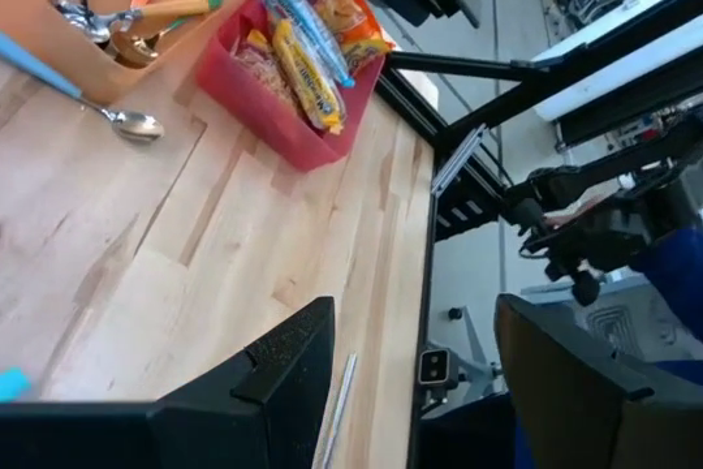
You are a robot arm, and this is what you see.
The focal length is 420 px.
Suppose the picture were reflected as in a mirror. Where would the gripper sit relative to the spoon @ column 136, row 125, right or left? left
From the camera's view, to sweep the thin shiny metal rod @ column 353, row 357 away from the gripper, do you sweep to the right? no
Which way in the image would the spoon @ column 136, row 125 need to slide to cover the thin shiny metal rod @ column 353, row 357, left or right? right
